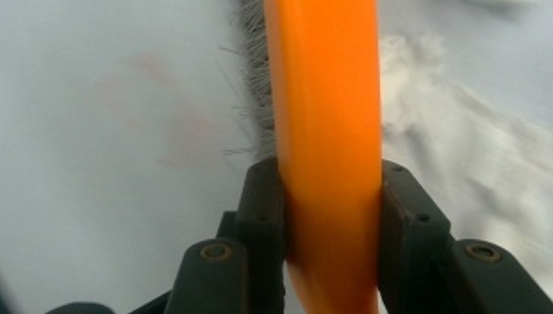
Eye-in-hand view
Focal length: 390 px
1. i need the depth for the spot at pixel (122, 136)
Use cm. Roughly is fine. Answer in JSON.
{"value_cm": 16}
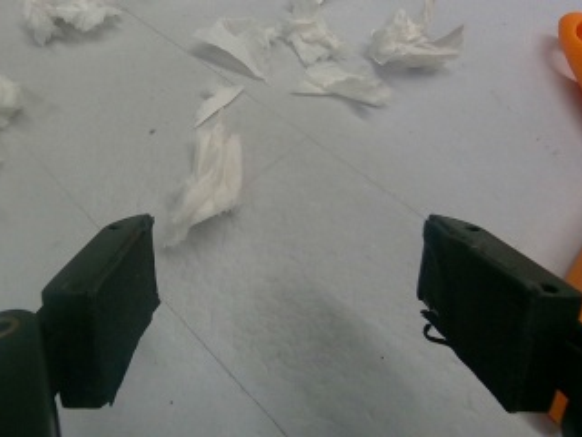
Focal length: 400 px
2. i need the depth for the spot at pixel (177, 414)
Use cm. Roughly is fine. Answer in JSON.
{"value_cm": 11}
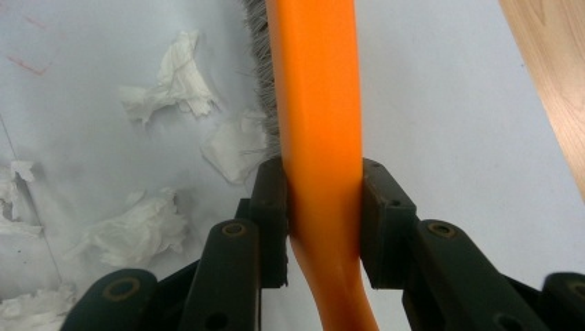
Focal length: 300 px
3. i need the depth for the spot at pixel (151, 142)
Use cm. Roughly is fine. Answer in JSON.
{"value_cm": 16}
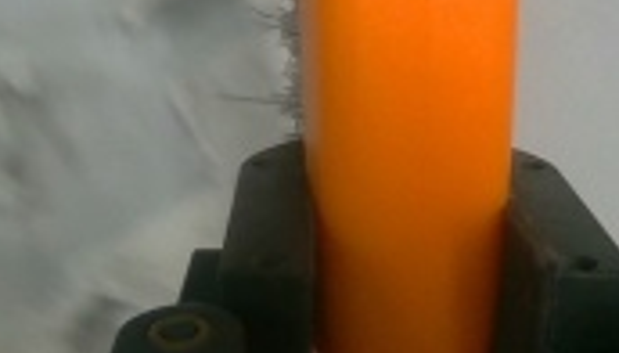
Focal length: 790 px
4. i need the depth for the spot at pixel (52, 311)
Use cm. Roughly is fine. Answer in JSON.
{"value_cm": 19}
